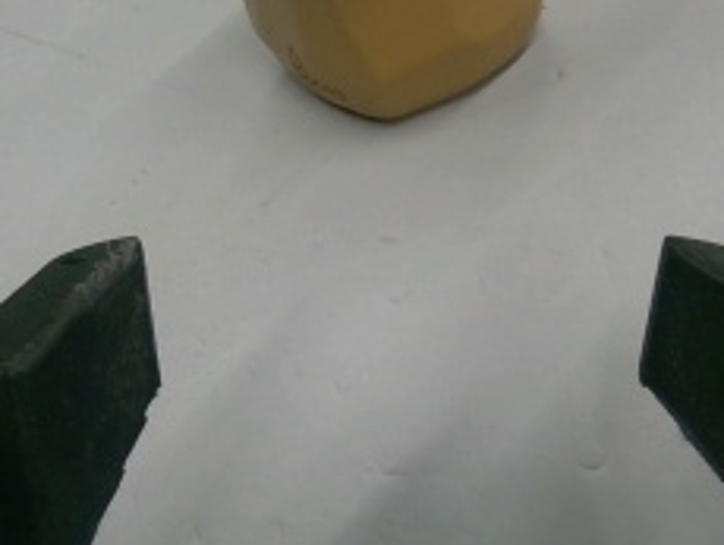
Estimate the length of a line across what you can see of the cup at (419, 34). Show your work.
Real size ~ 7.3 cm
Edges: (259, 34), (530, 34)
Size in the image = 530 - 259 = 271 px
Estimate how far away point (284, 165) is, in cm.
18.7
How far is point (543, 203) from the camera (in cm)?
15.6
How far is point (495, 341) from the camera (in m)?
0.139
